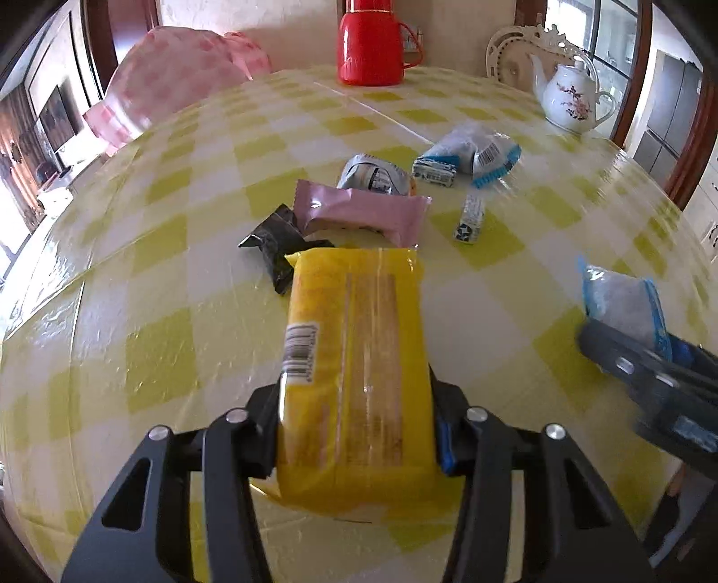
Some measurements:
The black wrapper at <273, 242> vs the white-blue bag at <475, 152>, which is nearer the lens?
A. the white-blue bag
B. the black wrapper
B
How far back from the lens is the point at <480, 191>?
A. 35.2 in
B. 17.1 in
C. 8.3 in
C
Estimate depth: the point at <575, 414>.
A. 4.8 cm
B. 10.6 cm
B
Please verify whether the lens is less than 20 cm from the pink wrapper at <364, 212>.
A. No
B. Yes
B
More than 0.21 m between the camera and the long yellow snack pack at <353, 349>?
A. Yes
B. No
B
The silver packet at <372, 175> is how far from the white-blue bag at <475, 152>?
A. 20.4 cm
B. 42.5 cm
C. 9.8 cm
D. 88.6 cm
C
